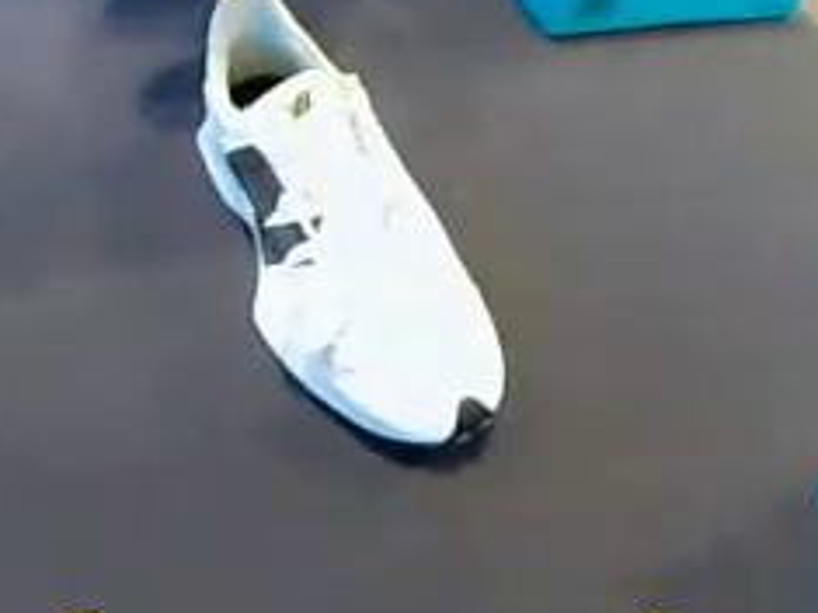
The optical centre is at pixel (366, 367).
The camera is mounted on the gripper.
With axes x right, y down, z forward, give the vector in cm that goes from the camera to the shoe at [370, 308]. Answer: (-0.3, -2.8, 36.0)
